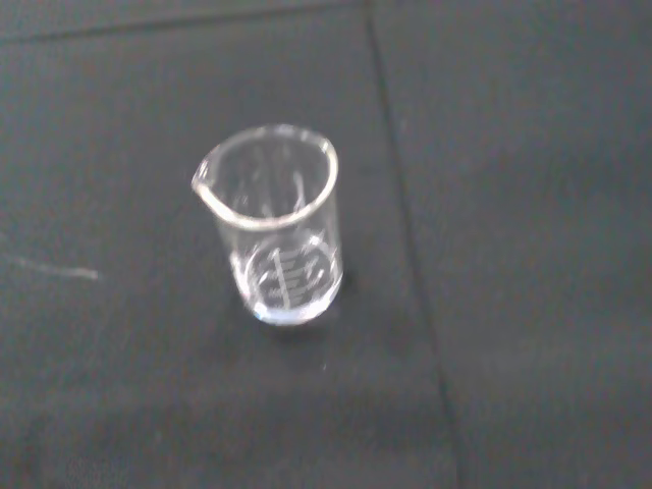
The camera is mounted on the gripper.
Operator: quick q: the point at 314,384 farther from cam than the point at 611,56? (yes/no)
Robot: No.
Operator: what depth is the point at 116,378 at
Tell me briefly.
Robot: 36.5cm from the camera.
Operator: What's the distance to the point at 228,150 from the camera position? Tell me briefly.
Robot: I'd say 33.6cm.
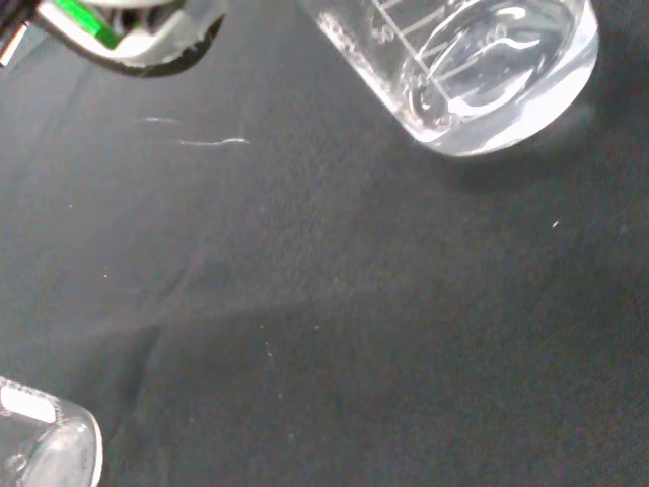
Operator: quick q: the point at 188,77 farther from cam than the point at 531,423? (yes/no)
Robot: Yes.
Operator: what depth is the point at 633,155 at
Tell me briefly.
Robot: 16.2cm from the camera.
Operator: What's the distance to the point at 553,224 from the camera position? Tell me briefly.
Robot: I'd say 16.7cm.
